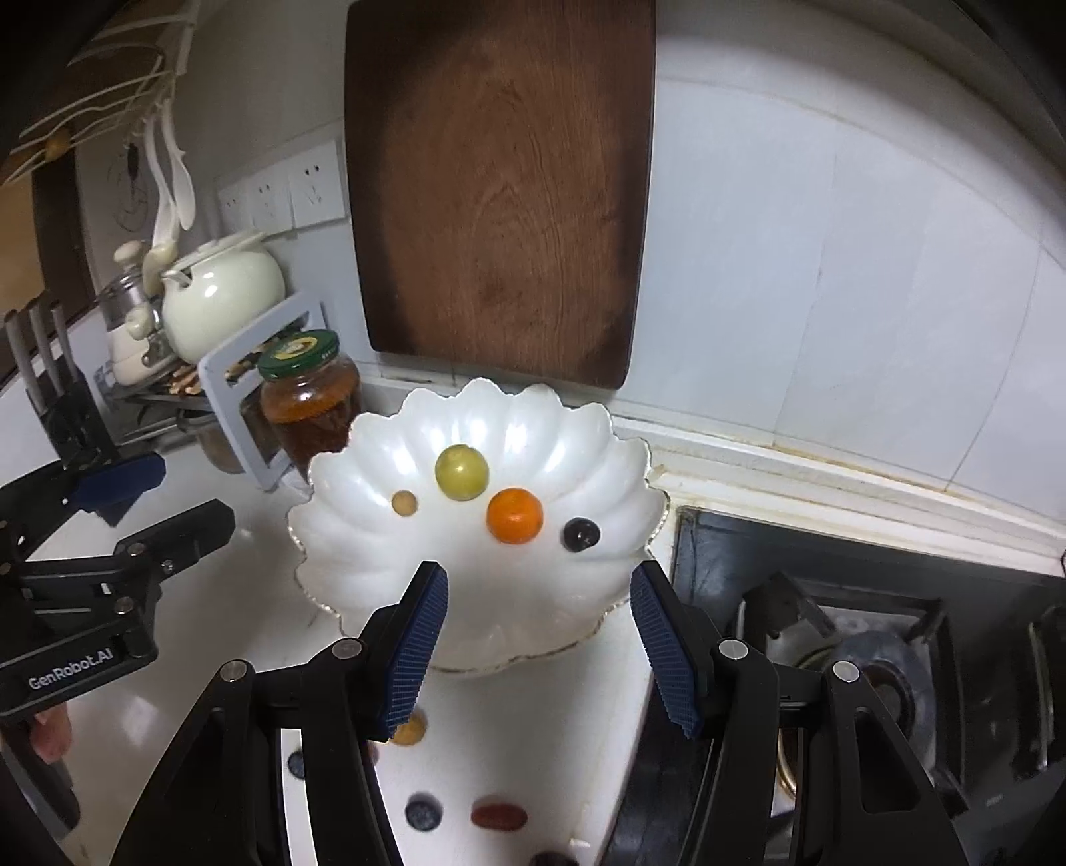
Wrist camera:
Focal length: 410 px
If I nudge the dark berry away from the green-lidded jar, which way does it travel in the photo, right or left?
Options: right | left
right
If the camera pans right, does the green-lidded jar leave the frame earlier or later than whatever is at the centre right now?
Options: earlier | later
earlier
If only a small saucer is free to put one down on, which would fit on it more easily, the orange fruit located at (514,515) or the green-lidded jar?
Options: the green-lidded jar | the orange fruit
the orange fruit
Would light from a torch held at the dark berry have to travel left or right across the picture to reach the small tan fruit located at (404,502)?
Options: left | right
left
